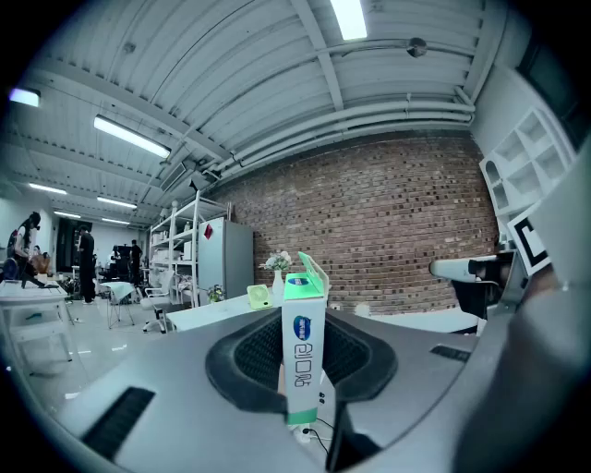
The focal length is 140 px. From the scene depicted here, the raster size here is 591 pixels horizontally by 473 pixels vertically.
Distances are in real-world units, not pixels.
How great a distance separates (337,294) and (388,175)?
146.5 cm

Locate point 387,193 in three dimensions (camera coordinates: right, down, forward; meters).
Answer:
(0.983, -0.474, 1.335)

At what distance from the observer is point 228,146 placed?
77.30 inches

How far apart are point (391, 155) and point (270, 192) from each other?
166.1cm

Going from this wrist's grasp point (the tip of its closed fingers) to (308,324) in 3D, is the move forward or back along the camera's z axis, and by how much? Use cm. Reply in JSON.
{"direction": "back", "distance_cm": 2.7}

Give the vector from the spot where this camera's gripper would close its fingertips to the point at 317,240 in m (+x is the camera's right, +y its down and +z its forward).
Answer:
(0.224, -0.008, 1.504)

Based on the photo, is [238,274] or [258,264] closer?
[238,274]

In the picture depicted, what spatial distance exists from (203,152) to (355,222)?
8.755 ft

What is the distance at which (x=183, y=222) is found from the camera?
7.567 ft

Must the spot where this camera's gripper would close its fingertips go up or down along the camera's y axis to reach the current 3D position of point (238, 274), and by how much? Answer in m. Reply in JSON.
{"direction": "down", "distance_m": 0.410}

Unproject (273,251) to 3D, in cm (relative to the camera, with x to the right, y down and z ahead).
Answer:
(-31.3, 20.0, 183.2)

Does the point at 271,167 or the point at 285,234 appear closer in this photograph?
the point at 285,234

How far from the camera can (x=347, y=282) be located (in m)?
1.428

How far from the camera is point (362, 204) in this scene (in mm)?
1439

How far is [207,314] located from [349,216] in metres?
1.533

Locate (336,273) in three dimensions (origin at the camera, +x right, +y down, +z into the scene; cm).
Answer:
(43.5, 41.2, 148.6)

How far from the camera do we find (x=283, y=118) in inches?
62.18

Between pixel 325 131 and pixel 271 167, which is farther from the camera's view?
pixel 271 167

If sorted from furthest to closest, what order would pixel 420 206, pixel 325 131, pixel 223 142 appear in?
1. pixel 223 142
2. pixel 325 131
3. pixel 420 206

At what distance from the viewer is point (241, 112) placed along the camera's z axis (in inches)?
54.68

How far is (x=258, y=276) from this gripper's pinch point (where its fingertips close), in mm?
1914

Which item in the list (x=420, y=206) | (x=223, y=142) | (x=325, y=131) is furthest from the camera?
(x=223, y=142)

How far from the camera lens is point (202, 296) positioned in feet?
4.869

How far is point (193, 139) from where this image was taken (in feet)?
4.786

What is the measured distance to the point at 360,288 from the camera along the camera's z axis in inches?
53.66

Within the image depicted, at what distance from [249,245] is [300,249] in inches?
27.65

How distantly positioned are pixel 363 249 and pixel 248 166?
1981 millimetres
